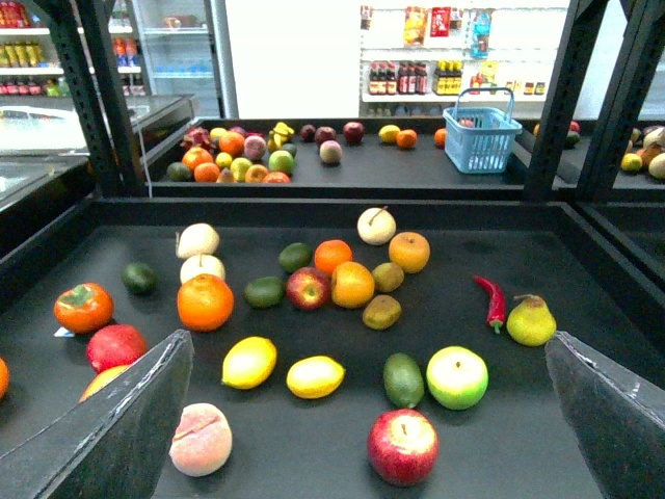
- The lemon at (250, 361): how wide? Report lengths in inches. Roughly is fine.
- To fit around the lemon at (250, 361), the fingers should spread 3in.
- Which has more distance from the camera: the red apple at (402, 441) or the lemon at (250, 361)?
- Comparing how far the lemon at (250, 361) and the red apple at (402, 441) are from the camera, the farther is the lemon.
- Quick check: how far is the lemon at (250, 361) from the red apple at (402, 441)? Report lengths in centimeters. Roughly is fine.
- The distance of the lemon at (250, 361) from the red apple at (402, 441) is about 24cm.
